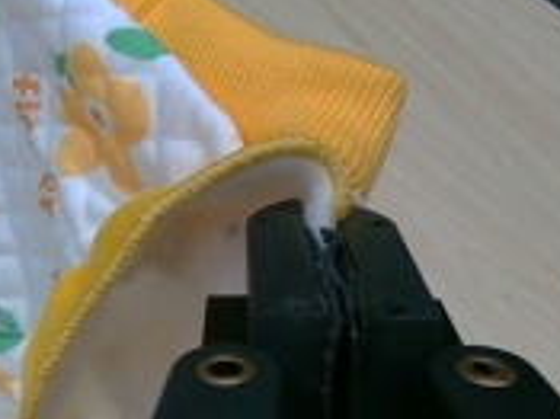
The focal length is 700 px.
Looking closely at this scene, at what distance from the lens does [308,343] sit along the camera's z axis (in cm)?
7.6

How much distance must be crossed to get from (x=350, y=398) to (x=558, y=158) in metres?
0.290

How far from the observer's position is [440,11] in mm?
383

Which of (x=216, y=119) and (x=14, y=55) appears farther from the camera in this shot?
(x=14, y=55)

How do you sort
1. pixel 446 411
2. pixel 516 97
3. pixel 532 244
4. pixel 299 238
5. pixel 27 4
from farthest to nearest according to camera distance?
pixel 516 97, pixel 532 244, pixel 27 4, pixel 299 238, pixel 446 411

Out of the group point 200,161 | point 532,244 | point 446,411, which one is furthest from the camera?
point 532,244

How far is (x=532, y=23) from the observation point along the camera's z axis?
1.273 ft

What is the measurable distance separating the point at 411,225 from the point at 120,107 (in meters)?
0.201

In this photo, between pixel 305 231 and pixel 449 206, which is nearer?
pixel 305 231

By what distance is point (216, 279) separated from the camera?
11.8 cm

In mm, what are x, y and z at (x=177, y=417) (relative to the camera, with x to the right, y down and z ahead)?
(-9, 19, 63)

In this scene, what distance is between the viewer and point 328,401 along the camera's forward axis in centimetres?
7.9

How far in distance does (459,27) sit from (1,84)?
0.280 metres

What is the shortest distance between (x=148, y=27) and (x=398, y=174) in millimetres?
197

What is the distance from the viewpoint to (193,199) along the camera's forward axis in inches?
3.94

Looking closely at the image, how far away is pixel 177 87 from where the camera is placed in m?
0.114

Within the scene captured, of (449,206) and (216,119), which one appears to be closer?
(216,119)

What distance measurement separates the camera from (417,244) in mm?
298

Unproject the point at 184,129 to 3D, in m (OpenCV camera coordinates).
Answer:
(-0.016, -0.013, 0.114)

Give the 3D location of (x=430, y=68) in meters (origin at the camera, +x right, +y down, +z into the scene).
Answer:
(0.076, -0.072, 0.357)

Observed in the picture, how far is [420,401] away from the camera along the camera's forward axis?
0.241 ft
